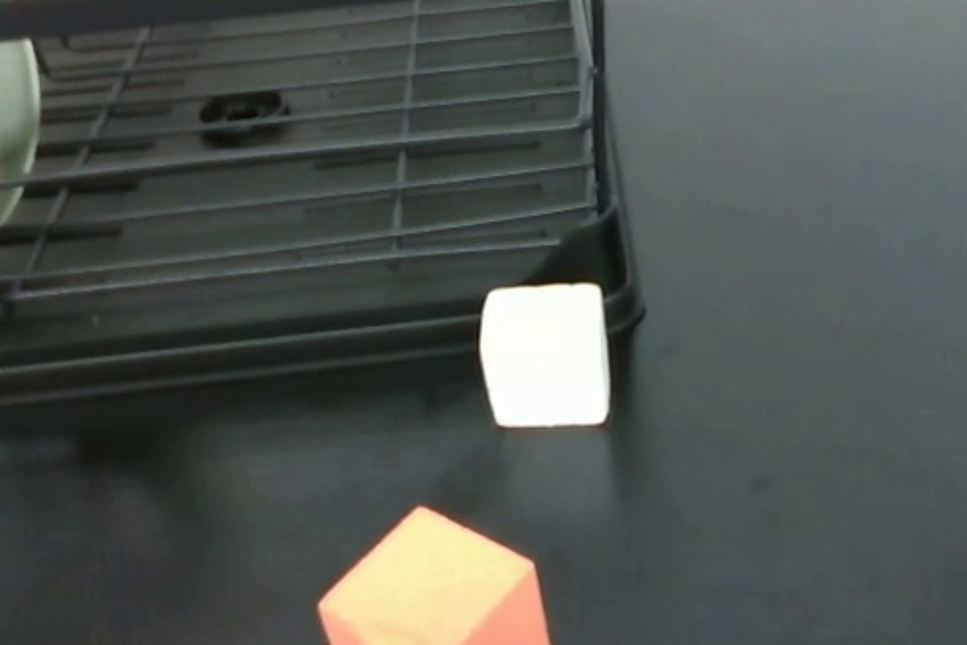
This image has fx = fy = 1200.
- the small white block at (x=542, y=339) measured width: 38 mm.
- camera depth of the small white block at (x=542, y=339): 361 mm.
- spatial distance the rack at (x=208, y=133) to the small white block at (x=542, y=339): 234 mm.
